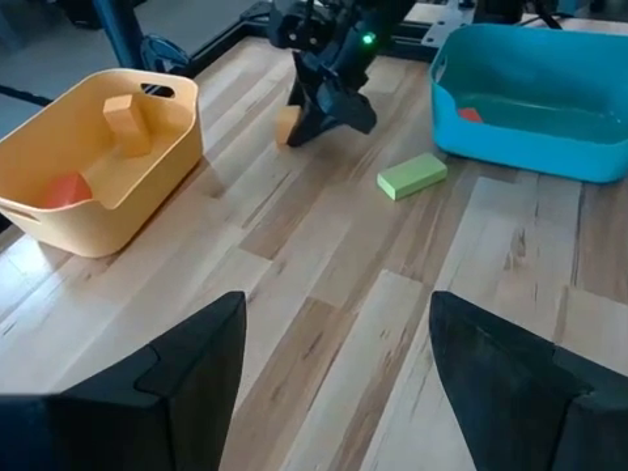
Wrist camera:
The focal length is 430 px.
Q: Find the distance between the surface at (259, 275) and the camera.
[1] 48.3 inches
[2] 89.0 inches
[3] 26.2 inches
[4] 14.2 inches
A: 4
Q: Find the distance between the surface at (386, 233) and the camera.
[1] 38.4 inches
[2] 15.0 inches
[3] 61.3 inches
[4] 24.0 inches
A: 2
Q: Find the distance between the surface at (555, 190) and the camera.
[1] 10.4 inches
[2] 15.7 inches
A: 2
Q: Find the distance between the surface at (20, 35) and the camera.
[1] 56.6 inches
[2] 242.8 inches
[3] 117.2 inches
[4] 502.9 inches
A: 3
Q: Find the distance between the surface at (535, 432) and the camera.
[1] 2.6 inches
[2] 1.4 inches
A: 1
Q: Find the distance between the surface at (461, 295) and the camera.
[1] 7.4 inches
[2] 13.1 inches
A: 2
